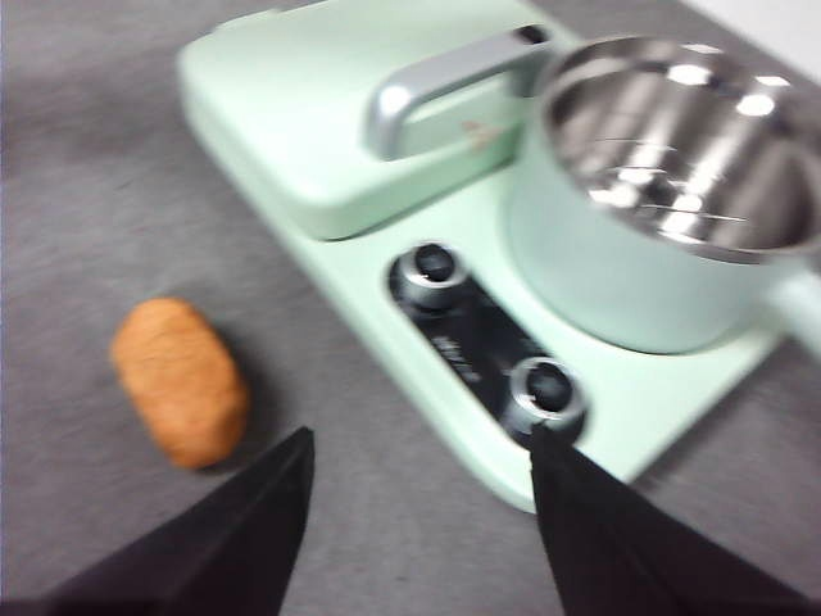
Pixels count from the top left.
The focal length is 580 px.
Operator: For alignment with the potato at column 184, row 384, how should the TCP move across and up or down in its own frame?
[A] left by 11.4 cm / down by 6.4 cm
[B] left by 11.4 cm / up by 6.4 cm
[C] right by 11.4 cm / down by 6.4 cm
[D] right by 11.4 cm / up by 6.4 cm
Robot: A
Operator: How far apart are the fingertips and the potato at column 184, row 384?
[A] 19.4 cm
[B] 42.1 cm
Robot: A
